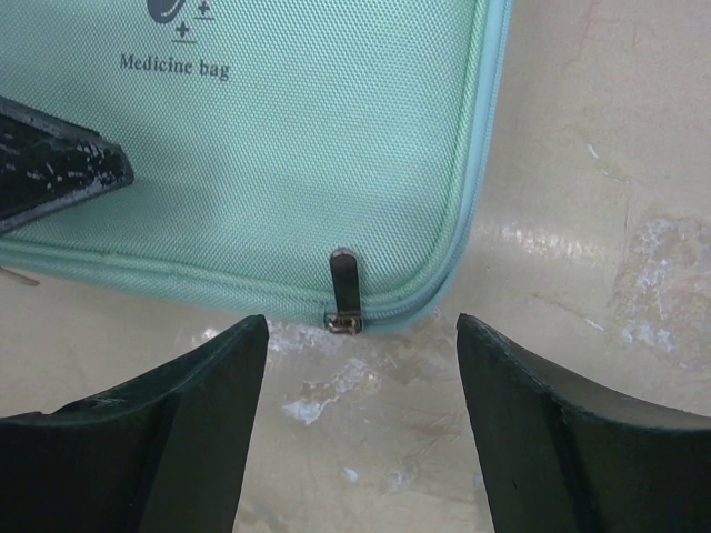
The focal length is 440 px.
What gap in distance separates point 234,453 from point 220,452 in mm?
13

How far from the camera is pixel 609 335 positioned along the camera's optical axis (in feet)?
0.813

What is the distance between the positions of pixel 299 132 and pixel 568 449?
0.140 m

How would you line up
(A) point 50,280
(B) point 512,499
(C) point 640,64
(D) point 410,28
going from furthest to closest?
(A) point 50,280, (C) point 640,64, (D) point 410,28, (B) point 512,499

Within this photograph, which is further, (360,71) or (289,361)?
(289,361)

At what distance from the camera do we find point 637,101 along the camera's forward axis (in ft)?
0.801

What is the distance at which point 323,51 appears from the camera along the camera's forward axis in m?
0.167

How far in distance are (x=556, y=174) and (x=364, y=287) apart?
0.148 meters

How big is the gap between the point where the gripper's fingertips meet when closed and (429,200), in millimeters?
56

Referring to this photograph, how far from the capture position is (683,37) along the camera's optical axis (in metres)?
0.242

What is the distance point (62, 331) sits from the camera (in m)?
0.277

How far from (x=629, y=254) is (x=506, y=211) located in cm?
7.3

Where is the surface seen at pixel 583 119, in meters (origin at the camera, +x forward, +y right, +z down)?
(0.247, 0.125, -0.088)

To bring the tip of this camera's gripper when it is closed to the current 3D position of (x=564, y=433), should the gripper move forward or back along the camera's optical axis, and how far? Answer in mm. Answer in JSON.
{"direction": "back", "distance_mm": 80}

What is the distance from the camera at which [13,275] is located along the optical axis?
28.0cm

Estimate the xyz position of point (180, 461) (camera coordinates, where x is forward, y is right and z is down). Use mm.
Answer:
(80, -34, 35)

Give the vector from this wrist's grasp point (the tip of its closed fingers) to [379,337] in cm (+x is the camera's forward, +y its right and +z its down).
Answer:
(11.0, 1.0, 2.0)

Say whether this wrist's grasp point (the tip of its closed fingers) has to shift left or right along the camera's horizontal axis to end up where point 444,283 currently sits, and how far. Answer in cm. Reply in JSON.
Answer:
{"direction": "right", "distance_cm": 3.3}

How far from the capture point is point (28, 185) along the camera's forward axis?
12.5 centimetres

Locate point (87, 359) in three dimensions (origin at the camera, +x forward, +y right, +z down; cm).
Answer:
(27.6, -17.7, 5.5)

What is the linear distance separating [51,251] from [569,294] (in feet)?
0.858

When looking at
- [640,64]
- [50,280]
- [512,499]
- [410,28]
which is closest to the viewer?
[512,499]

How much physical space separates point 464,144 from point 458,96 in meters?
0.019

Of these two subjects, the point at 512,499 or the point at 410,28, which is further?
the point at 410,28

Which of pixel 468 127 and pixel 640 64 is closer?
pixel 468 127

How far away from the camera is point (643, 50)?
0.244 m

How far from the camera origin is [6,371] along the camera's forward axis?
0.281m
